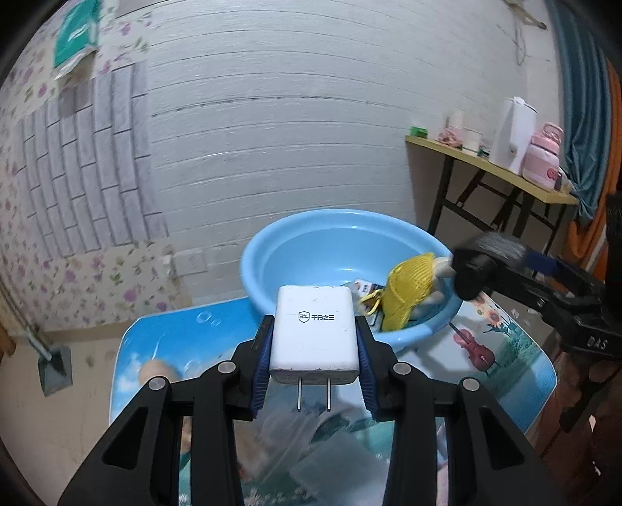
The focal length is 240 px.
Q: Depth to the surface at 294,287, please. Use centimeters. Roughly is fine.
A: 11 cm.
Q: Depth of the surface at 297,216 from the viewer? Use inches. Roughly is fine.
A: 13 in.
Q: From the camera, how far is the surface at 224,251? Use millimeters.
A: 804 mm.
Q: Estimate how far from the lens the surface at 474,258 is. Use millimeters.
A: 125 mm.
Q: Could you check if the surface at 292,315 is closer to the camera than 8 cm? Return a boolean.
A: False
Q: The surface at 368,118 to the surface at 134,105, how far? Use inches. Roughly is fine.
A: 30 in.
